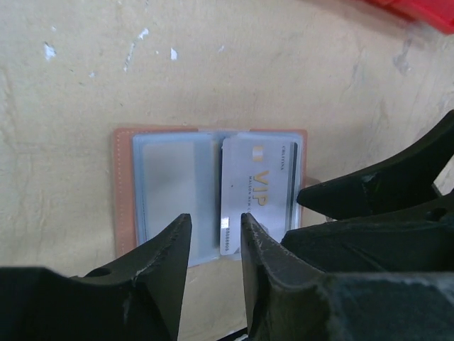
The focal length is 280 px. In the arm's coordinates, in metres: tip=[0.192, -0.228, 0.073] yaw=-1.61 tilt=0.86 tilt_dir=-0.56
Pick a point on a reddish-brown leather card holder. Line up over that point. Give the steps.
Reddish-brown leather card holder: pixel (170, 177)
Going straight down, the gripper lands at: (177, 199)
Gap right in the picture: about -0.005 m
Gap up in the picture: about 0.016 m
Picture right, in the arm's axes = (cos(yaw), sin(yaw)) = (cos(-1.61), sin(-1.61)) = (-0.039, -0.999)
Picture up, in the arm's axes = (-sin(yaw), cos(yaw)) = (0.999, -0.039)
Move = gap right * picture right + gap up * picture up = -0.005 * (-0.039, -0.999) + 0.016 * (0.999, -0.039) = (0.016, 0.004) m
Goal = tip + move = (0.192, -0.228) + (0.016, 0.004) = (0.208, -0.224) m
Distance to move = sqrt(0.016^2 + 0.004^2) = 0.016 m
Lined up before moving (within 0.02 m)? 0.016 < 0.02, so yes
